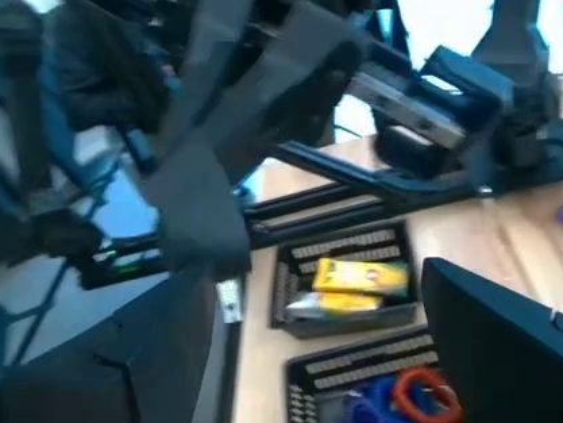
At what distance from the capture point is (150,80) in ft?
1.439

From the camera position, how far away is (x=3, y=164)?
246.1 centimetres

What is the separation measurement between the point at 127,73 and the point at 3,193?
7.918 ft

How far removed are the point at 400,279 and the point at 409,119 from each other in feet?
1.018

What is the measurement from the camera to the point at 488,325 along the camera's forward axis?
0.255 ft

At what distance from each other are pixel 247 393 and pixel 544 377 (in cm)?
43.8

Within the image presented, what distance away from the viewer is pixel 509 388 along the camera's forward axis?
0.073 m

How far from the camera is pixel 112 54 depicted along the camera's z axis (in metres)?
0.420

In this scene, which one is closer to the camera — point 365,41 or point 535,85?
point 365,41

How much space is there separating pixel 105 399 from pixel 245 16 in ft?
0.434

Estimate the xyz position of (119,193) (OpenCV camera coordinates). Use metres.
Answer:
(-0.978, -0.107, 2.642)

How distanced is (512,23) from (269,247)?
1.258 ft

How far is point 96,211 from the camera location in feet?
8.530

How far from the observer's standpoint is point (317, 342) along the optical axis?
474 millimetres

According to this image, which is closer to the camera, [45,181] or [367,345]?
[367,345]

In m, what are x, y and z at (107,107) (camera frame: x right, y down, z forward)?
(-0.531, -0.317, 1.324)

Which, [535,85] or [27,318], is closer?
[535,85]

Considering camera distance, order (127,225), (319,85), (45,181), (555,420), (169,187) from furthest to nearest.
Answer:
(127,225) > (45,181) > (319,85) > (169,187) > (555,420)

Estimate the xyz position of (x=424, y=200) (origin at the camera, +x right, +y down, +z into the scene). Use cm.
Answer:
(17.8, -1.4, 54.2)

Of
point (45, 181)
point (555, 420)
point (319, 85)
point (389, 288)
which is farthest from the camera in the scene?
point (45, 181)

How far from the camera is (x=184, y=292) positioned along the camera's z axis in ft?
0.277

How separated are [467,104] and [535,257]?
1.130 feet

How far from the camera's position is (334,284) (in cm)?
47.6
